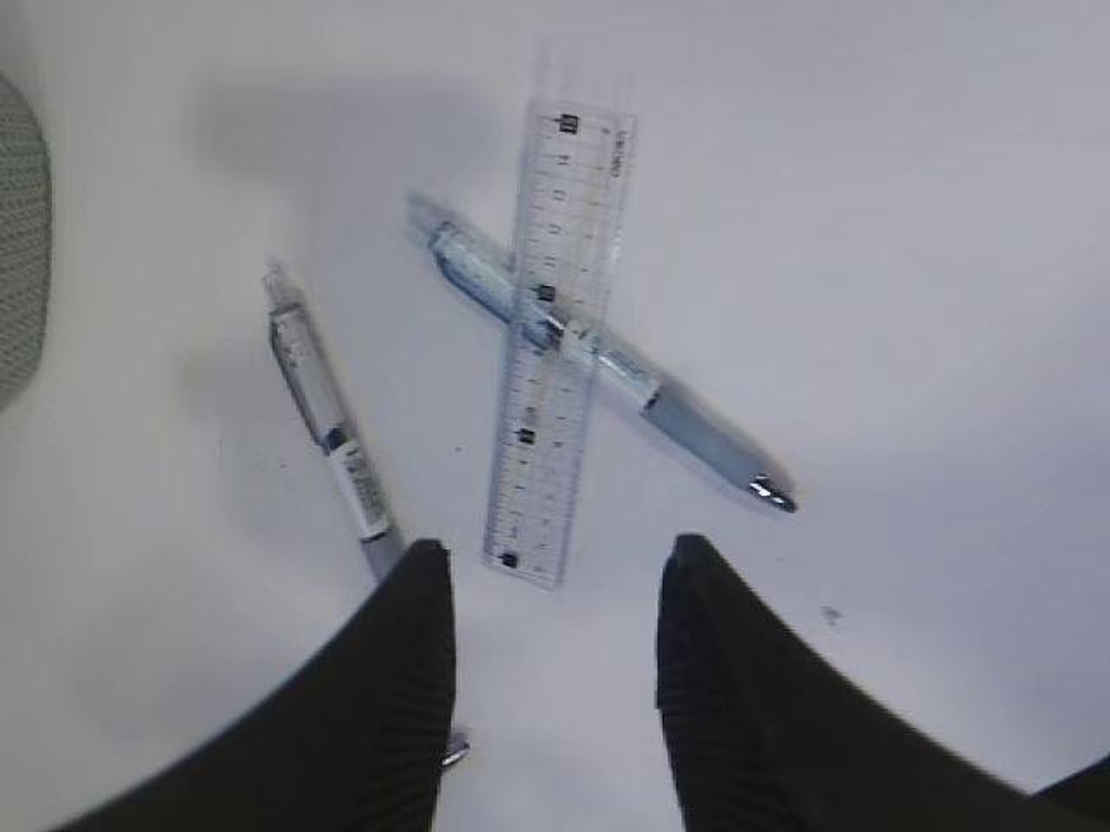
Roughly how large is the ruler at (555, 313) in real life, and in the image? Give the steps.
Real size ≈ 15.7 cm
Opposite edges: (521, 575), (583, 106)
Size in the image = √((583 - 521)² + (575 - 106)²) = 473 px
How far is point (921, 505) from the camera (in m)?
0.260
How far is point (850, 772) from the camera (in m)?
0.066
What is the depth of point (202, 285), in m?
0.295
